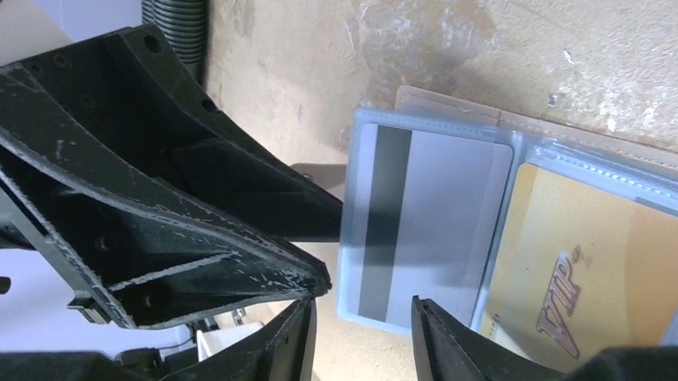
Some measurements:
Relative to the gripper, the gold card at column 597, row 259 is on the right.
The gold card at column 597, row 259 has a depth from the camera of 11.0cm.
